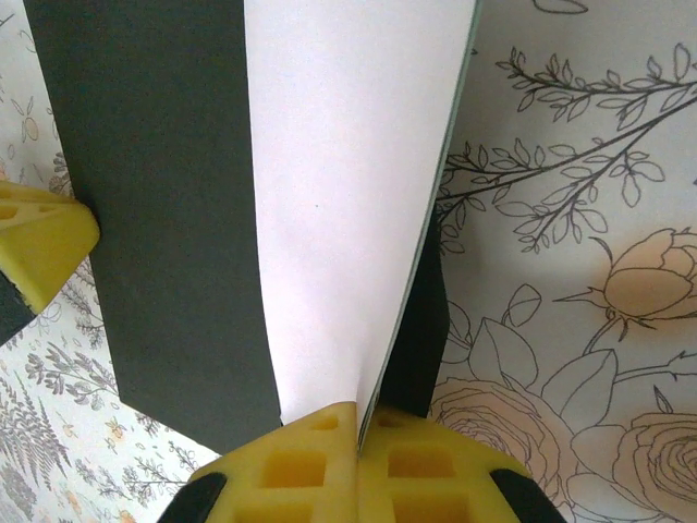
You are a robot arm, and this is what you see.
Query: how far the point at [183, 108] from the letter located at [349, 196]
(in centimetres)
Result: 6.2
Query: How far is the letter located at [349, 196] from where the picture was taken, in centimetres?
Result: 9.7
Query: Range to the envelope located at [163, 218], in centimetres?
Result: 14.2
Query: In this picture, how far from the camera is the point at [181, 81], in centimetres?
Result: 12.1
